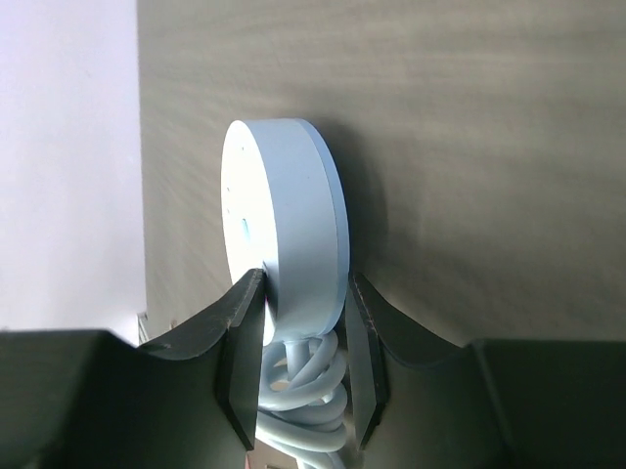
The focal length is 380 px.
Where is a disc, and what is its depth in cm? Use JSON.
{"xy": [284, 205], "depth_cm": 12.6}
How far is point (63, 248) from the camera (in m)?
0.56
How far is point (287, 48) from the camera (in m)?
0.19
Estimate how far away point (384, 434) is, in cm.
7.5
